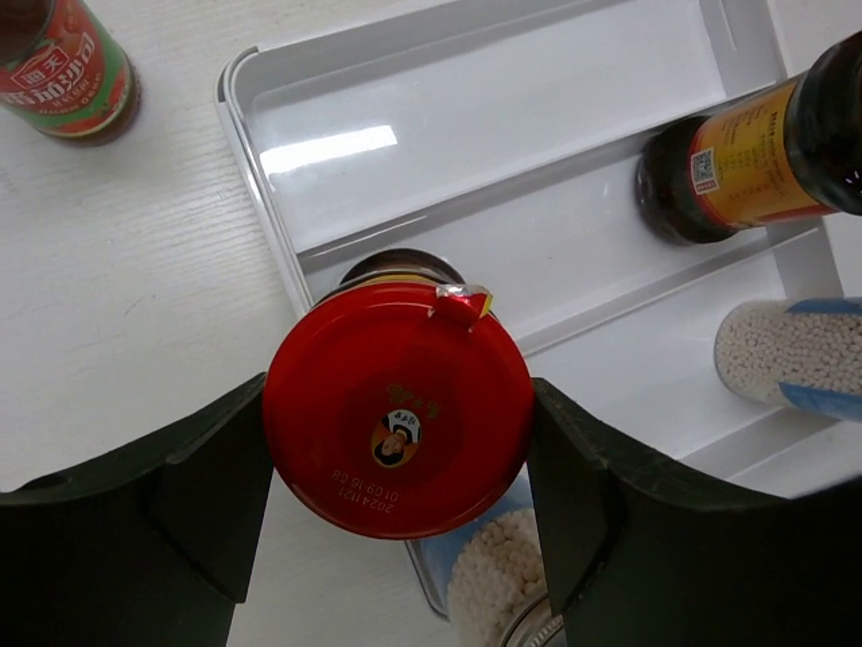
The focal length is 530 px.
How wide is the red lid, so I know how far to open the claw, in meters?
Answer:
About 0.063 metres
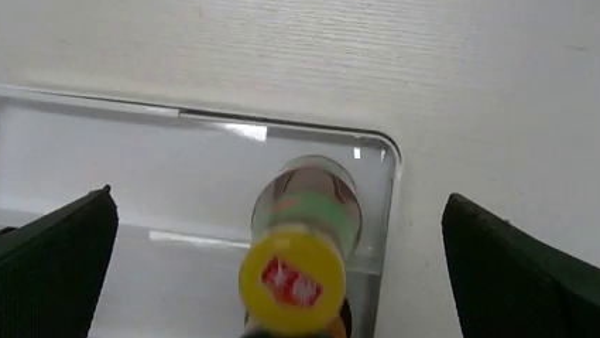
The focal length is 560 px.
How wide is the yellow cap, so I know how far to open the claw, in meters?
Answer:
About 0.032 metres
